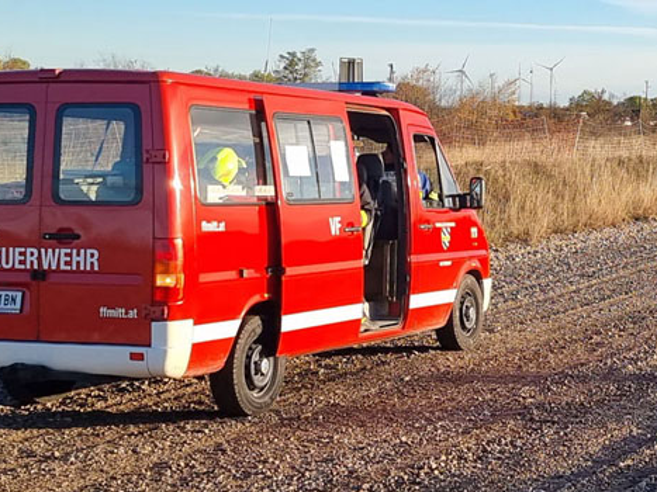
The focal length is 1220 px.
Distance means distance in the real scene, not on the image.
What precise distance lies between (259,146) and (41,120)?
150 centimetres

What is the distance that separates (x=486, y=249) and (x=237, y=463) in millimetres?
5196

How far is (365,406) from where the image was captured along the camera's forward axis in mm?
8763

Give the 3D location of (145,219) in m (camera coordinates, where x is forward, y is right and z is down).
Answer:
(7.40, -1.11, -0.16)

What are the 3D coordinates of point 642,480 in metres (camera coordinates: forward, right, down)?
(6.70, 1.72, 1.28)

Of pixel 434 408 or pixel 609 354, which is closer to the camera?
pixel 434 408

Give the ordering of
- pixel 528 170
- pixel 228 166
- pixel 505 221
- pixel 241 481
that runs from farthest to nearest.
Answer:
pixel 528 170 > pixel 505 221 > pixel 228 166 > pixel 241 481

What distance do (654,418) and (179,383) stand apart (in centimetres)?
363

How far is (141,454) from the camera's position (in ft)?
23.9

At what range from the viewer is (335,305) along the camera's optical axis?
29.9 ft

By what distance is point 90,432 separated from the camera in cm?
791

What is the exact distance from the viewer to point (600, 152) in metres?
29.4

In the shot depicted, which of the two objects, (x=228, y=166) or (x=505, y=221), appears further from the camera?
(x=505, y=221)

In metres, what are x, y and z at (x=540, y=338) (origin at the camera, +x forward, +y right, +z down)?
(11.57, 2.01, 0.87)

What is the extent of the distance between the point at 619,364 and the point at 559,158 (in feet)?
54.1

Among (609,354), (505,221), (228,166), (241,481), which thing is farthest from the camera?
(505,221)

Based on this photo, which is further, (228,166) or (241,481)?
(228,166)

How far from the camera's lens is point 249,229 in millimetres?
8100

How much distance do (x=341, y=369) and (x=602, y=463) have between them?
357 cm

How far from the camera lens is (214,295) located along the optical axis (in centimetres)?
772

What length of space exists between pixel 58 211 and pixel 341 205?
2410 mm

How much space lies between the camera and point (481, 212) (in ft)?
67.6

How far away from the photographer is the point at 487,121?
28756 mm
